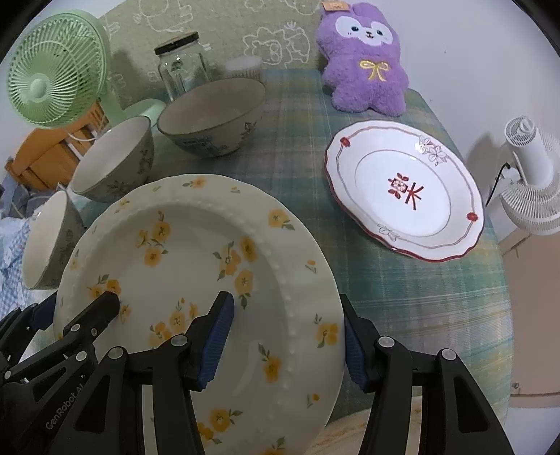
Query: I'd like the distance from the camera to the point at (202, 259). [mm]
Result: Approx. 134 mm.
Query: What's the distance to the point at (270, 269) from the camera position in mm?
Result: Approx. 108 mm.
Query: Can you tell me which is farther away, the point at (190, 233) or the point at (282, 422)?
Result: The point at (190, 233).
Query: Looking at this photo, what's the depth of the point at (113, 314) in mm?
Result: Approx. 113 mm.
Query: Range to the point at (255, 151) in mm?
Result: Approx. 254 mm.
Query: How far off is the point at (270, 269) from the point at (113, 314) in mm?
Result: Approx. 117 mm.
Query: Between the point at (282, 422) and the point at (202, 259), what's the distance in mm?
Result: Approx. 104 mm.
